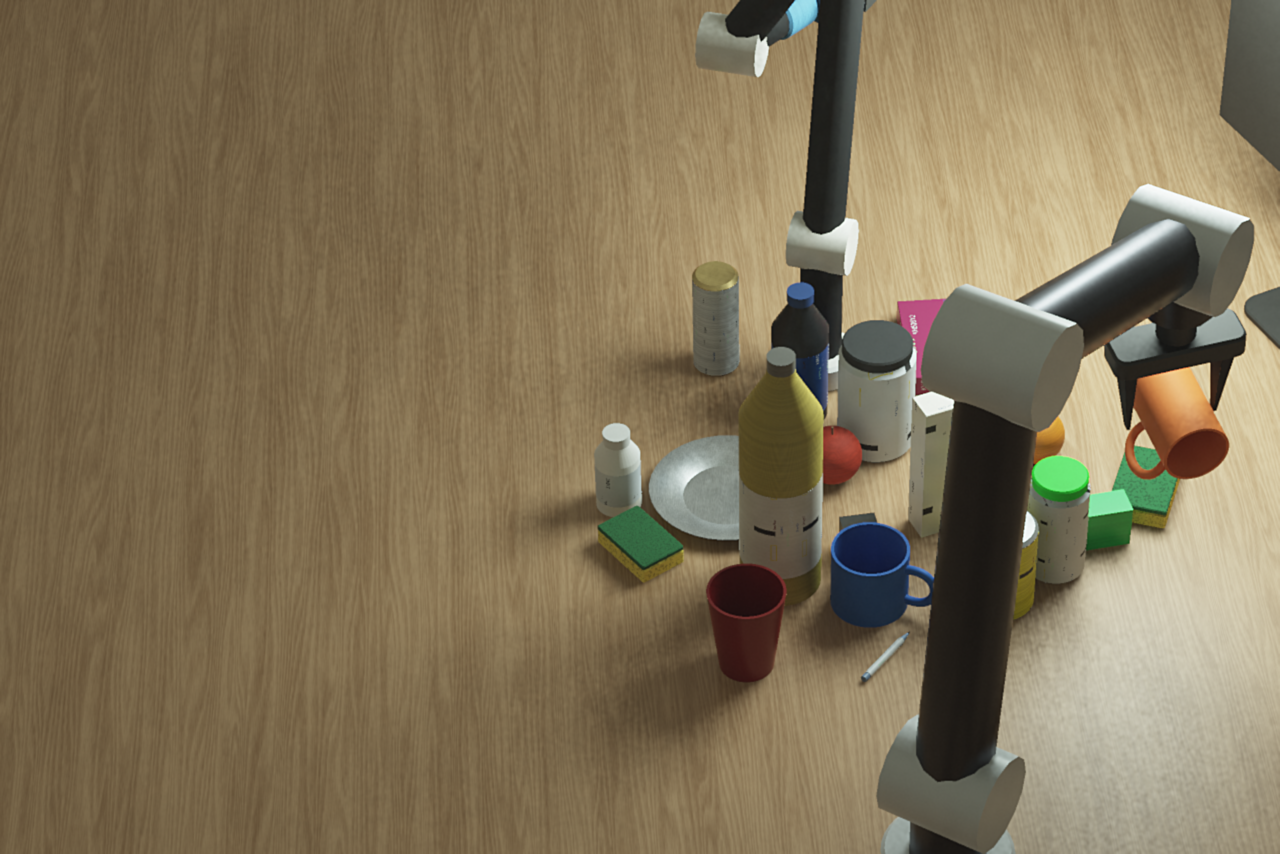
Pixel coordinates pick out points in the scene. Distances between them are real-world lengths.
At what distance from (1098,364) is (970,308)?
100.4 cm

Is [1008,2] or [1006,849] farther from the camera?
[1008,2]

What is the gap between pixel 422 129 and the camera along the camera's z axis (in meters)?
4.376

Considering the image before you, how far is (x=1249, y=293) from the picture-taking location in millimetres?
4087

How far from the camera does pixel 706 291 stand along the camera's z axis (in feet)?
12.832

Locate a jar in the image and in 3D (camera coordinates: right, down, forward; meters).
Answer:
(877, 388), at (0.260, -0.042, 3.798)

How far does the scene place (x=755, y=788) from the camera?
350.6 centimetres

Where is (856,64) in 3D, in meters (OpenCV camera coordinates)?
(0.236, -0.394, 3.770)

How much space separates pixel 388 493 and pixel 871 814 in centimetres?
71.2

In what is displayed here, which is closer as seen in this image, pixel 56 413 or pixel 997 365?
pixel 997 365

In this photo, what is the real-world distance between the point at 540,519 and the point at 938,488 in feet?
1.444

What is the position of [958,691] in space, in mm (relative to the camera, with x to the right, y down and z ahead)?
(296, 246, 3217)

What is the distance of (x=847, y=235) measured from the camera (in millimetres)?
3841

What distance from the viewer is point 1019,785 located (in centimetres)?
333.7

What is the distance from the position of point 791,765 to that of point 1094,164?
109.0 centimetres

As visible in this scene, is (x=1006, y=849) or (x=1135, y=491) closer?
(x=1006, y=849)

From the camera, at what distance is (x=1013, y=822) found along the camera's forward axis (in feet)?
11.360

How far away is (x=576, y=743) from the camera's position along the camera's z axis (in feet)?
11.679

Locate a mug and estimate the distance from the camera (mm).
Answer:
(873, 575), 3629 mm
